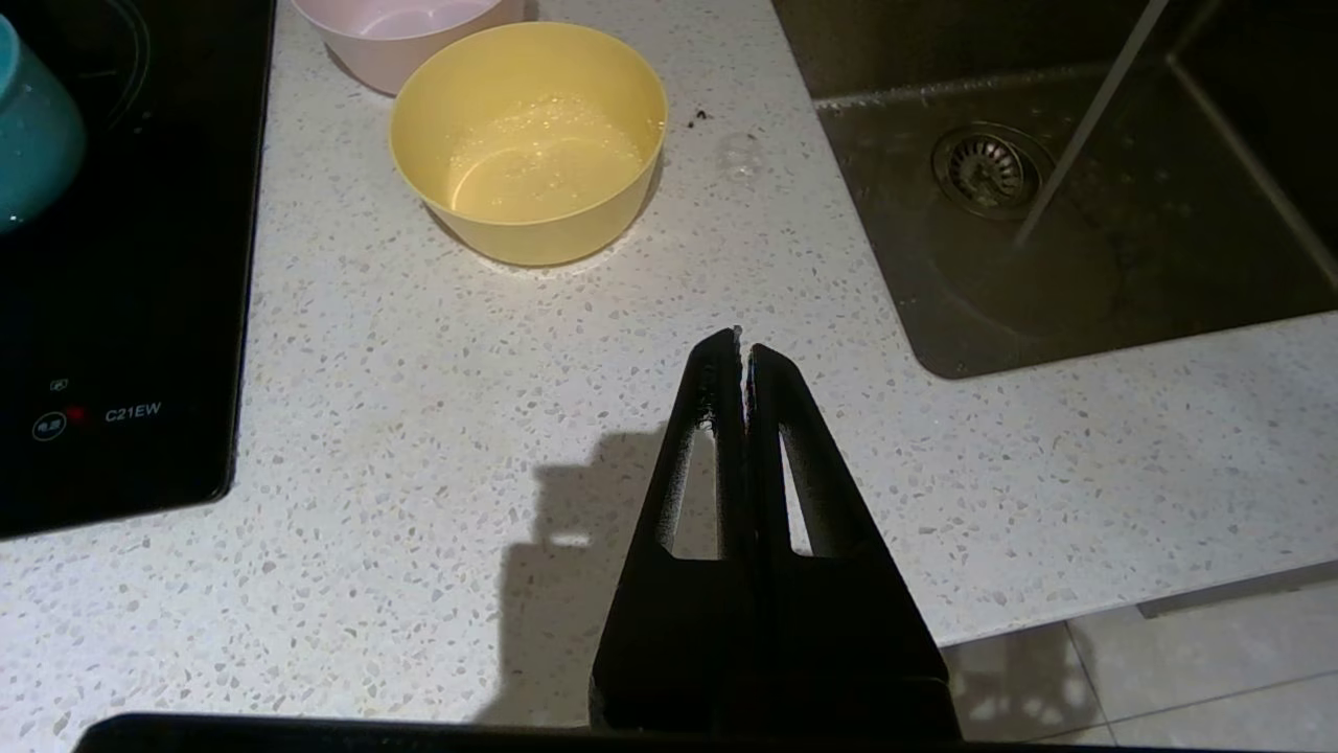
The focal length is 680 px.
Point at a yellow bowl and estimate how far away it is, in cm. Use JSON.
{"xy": [527, 118], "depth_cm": 33.5}
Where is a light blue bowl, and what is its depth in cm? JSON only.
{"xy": [44, 139], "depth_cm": 29.9}
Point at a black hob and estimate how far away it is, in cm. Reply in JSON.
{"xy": [128, 265], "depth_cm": 30.5}
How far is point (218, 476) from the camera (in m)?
0.266
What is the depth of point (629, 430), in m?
0.279
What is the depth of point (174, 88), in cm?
35.0
